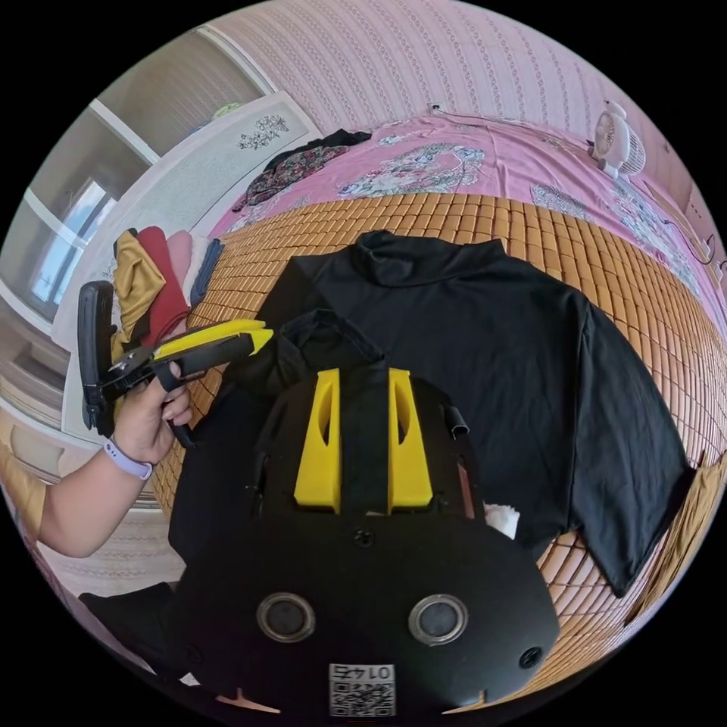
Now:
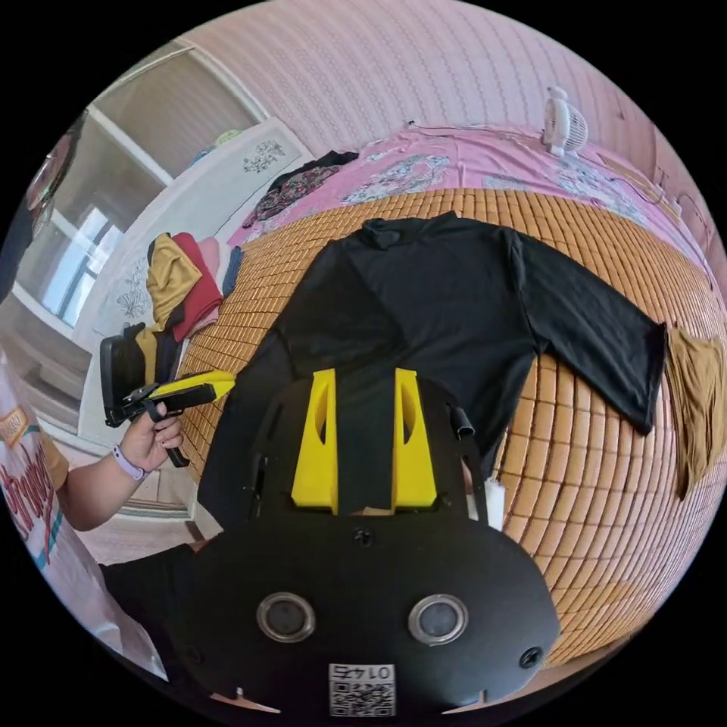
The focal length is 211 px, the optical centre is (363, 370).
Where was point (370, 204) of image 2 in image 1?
[375, 201]
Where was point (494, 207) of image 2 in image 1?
[553, 242]
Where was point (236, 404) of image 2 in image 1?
[193, 473]
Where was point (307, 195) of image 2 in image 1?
[303, 179]
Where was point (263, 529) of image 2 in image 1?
on the gripper
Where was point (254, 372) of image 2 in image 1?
[207, 443]
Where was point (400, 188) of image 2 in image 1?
[419, 183]
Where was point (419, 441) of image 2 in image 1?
moved
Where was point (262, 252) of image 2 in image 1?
[240, 250]
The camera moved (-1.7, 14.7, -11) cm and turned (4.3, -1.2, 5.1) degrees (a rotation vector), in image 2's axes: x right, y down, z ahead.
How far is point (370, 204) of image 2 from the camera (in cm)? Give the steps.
In image 1: (375, 201)
Lens distortion: too large to triangulate
Estimated depth ≈ 48.8 cm
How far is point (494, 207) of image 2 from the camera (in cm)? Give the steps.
In image 1: (553, 242)
Lens distortion: too large to triangulate
Estimated depth ≈ 30.6 cm
